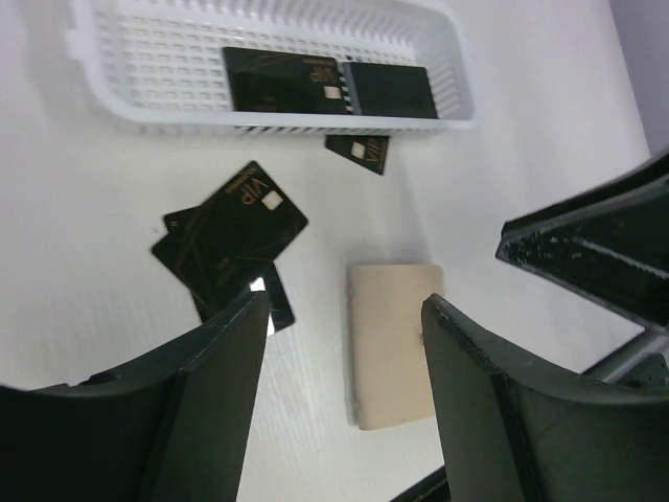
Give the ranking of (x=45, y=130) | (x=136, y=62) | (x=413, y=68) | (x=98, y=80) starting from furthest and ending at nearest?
(x=413, y=68)
(x=136, y=62)
(x=45, y=130)
(x=98, y=80)

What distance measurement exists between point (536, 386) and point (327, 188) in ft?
0.739

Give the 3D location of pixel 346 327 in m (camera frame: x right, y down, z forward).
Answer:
(0.004, 0.051, 0.273)

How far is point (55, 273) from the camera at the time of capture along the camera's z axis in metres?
0.192

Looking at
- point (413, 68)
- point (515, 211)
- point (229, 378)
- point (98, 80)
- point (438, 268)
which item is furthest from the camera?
point (515, 211)

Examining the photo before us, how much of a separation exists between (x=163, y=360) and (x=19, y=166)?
169 millimetres

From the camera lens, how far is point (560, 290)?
1.356 feet

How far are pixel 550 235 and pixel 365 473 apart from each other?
18.5 centimetres

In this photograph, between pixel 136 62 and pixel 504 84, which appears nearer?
pixel 136 62

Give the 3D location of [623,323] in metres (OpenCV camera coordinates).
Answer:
(0.330, 0.084, 0.470)

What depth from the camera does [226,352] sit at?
9.9 centimetres

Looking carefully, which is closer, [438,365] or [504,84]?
[438,365]

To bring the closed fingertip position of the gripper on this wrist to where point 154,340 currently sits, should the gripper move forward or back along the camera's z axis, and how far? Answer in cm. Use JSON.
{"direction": "forward", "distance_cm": 6.0}

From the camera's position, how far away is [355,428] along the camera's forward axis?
26.5 centimetres

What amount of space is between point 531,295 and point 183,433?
14.82 inches

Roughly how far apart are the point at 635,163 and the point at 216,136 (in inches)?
22.68

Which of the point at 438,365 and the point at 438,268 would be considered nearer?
the point at 438,365

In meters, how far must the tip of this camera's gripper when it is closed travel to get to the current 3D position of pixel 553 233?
0.121

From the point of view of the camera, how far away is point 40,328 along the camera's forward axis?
0.185m

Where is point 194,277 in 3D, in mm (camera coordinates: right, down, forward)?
(-80, 14, 225)

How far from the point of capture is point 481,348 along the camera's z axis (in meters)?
0.094

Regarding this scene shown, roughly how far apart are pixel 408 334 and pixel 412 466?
0.093 meters

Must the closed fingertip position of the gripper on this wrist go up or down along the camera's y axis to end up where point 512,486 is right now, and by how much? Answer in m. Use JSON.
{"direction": "down", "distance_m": 0.021}

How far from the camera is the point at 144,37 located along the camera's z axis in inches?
9.03

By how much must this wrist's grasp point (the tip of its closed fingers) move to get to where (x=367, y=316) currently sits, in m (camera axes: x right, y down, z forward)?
(0.017, 0.024, 0.123)

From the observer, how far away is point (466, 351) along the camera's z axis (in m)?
0.093

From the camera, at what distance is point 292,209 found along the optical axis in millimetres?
264
